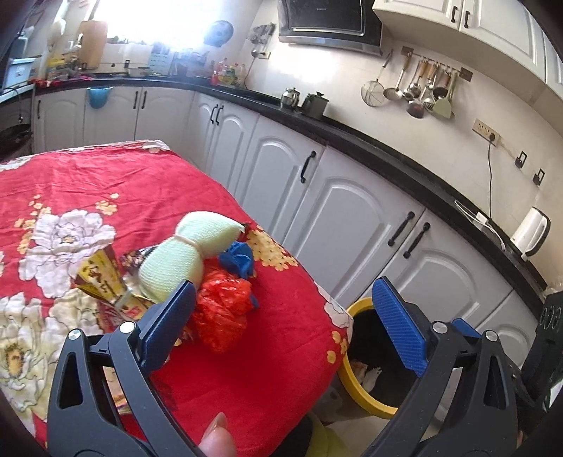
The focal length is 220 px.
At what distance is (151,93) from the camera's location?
3.605 feet

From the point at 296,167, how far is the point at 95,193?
0.687 m

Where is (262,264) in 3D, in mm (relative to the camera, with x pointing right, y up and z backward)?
(-27, -59, -313)

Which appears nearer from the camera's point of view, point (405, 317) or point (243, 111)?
point (405, 317)

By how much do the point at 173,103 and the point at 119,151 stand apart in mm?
1126

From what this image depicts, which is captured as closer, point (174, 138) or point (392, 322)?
point (392, 322)

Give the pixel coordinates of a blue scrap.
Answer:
[238,258]

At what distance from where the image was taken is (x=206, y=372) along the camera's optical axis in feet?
0.540

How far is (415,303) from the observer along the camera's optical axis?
56.4 centimetres

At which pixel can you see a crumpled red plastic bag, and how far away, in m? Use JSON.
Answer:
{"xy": [222, 309], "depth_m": 0.173}

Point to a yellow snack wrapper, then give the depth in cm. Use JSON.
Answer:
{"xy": [99, 278], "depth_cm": 14.2}

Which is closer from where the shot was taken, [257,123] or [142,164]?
[142,164]

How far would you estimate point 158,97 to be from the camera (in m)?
1.158

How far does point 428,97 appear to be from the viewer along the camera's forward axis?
30.97 inches

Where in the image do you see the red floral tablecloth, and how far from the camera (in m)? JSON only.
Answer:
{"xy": [274, 359], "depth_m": 0.203}

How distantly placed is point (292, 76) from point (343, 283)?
4.887 feet

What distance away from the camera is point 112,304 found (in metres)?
0.143

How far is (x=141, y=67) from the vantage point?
1.203 meters

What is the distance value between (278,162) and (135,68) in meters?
1.625

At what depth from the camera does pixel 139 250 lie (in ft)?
0.761

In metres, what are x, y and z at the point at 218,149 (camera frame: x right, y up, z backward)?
(-0.370, 0.439, -1.198)
